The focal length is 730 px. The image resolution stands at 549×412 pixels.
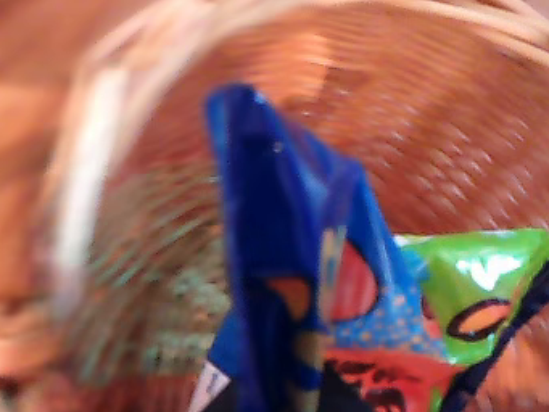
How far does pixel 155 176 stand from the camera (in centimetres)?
23.4

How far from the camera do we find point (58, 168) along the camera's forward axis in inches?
6.36

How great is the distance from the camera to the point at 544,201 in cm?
22.0

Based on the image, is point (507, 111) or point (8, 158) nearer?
point (507, 111)

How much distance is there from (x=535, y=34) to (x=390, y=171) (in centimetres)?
6.9

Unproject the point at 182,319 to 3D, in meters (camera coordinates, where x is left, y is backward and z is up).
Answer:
(0.033, -0.260, -0.041)

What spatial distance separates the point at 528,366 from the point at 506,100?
0.089 metres

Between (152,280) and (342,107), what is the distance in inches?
3.47

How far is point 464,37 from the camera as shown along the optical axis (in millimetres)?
203

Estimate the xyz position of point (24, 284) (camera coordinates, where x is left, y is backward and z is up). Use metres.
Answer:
(0.051, -0.147, -0.016)

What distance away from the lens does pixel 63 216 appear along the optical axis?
0.155 m

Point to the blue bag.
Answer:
(290, 296)

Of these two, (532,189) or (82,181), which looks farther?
(532,189)

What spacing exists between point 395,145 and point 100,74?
10.9 cm

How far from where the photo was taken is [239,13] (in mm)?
191

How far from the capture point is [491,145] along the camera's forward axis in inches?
8.89

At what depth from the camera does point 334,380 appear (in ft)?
0.372

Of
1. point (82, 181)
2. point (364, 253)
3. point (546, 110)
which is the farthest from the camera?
point (546, 110)
